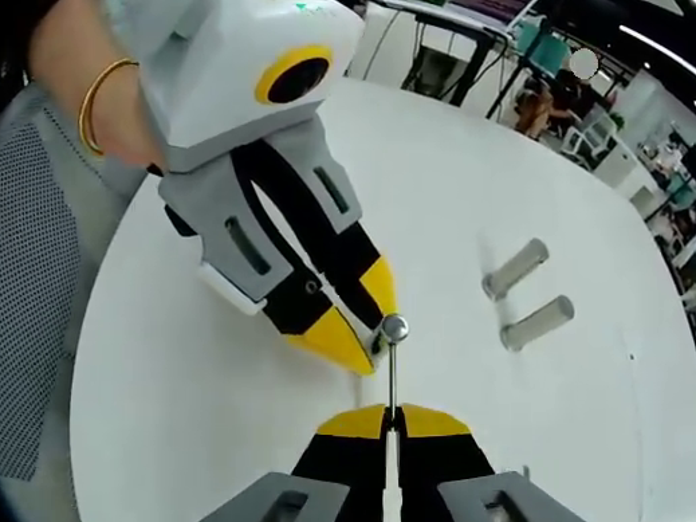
Find the depth of the held metal pin at (394, 329). (Unit: cm) Round it. Tell me briefly.

Approximately 12 cm.

Between the spot at pixel (200, 415) and the spot at pixel (407, 321), which is nearer the lens? Answer in a sentence.

That would be the spot at pixel (200, 415).

Compute the depth of the spot at pixel (575, 313) in camera coordinates. (Unit: cm) Round it. Answer in a sentence.

It's roughly 23 cm from the lens.

Depth of the spot at pixel (374, 439) from the viewer, in cm? Round it. Answer in a sentence.

I'd estimate 8 cm.

what is distance between the held metal pin at (394, 329) and the spot at pixel (374, 439)
(Unit: cm) Round it. Tell me briefly.

roughly 5 cm

Is the camera more than 10 cm away from the spot at pixel (487, 298)? Answer yes or no.

yes

